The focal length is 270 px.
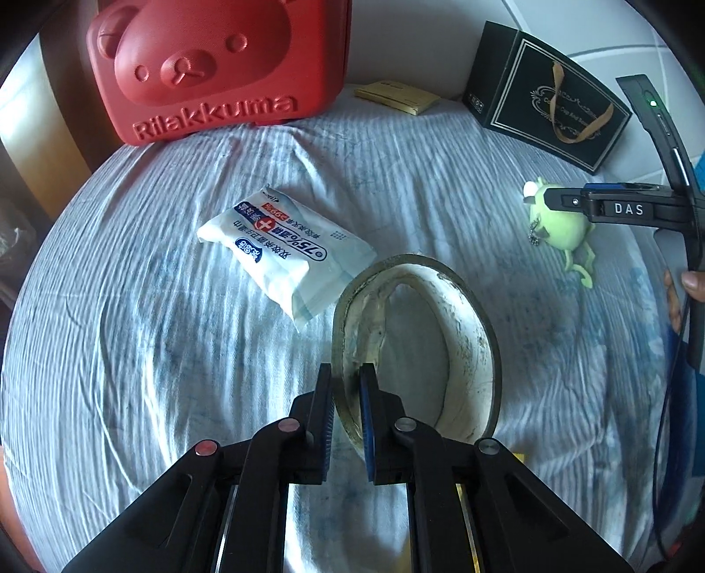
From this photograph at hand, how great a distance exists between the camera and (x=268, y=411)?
0.14m

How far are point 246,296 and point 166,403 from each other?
0.09 m

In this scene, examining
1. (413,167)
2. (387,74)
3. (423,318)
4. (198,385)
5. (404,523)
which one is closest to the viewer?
(404,523)

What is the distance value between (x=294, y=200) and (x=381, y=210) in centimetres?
7.0

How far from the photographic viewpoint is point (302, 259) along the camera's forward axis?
5.92 inches

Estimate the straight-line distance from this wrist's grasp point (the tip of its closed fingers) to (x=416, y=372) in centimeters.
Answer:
4.5

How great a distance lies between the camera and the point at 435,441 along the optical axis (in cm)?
6.6

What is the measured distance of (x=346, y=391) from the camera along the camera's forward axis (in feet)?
0.36

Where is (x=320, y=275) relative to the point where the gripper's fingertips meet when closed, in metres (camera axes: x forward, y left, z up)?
(0.021, 0.015, 0.049)

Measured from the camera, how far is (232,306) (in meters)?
0.16

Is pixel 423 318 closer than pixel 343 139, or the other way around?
pixel 423 318

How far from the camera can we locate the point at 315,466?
0.06m

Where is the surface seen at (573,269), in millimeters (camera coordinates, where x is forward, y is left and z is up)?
(197, -222, 30)

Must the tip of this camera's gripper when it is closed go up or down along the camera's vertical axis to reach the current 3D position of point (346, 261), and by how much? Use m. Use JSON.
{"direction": "up", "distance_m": 0.058}

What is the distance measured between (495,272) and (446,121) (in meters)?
0.26

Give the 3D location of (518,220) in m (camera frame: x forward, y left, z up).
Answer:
(0.220, -0.167, 0.079)

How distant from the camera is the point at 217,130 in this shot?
0.26m

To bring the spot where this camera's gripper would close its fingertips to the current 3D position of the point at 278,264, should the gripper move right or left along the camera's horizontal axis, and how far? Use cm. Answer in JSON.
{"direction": "left", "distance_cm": 3.9}

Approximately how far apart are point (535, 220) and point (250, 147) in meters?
0.30

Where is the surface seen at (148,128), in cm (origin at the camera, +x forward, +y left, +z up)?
(20.7, 23.6, 20.5)

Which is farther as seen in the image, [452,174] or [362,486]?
[452,174]

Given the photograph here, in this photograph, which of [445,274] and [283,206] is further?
[283,206]

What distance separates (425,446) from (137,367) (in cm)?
17.9

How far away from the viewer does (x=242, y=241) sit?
0.506ft

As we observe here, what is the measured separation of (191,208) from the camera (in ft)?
0.66

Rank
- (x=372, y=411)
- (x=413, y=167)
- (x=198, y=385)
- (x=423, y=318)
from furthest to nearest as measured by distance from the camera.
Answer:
1. (x=413, y=167)
2. (x=423, y=318)
3. (x=198, y=385)
4. (x=372, y=411)

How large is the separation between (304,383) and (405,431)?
0.08 m
